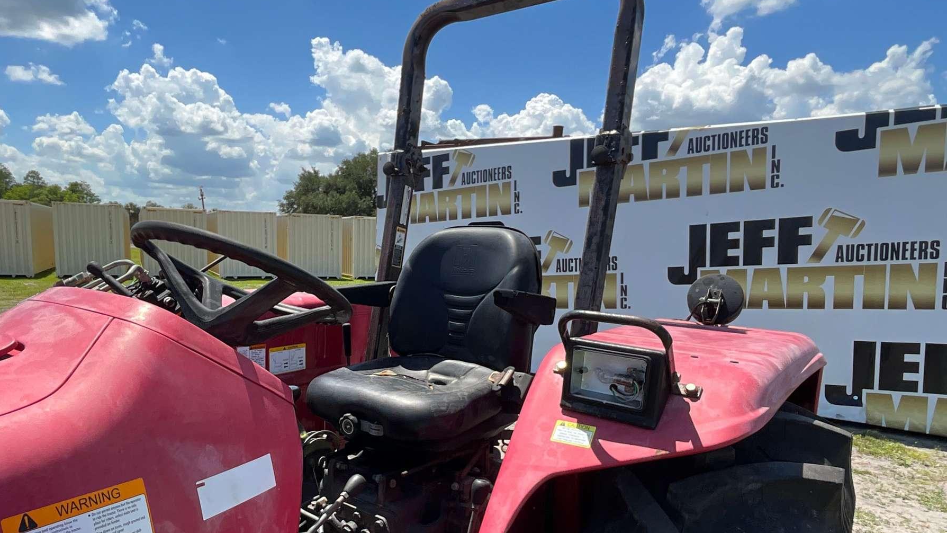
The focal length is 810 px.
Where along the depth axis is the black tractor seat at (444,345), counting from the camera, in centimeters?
231.6
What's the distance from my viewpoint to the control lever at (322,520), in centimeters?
172.8
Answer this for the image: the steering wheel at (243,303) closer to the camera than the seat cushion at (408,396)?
Yes.
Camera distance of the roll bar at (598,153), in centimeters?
179.4
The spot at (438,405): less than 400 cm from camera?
Yes.
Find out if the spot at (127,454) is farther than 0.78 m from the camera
Yes.
